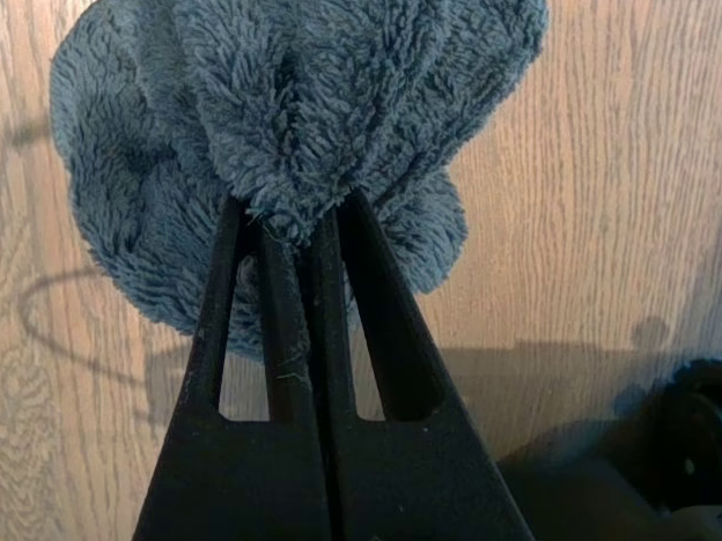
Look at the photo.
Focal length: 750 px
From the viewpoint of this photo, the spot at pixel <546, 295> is 22.0 inches away.
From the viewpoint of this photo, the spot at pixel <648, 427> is 24.5 inches away.
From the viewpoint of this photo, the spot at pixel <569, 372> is 23.4 inches away.
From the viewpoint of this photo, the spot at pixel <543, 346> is 22.8 inches away.
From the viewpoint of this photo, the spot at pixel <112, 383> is 21.4 inches away.
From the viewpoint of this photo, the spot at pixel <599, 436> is 24.6 inches away.
